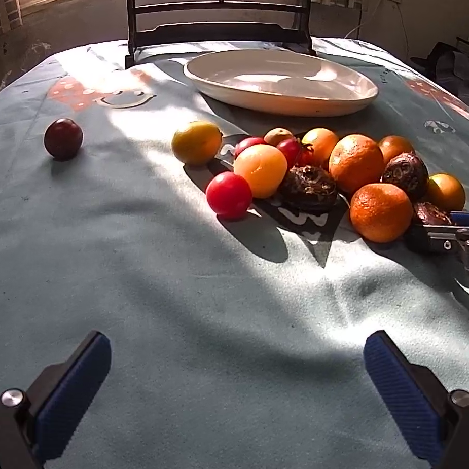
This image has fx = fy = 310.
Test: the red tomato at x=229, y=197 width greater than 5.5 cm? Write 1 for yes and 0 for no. 0
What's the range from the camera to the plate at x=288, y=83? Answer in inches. 16.0 in.
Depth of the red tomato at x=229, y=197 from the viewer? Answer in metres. 0.203 m.
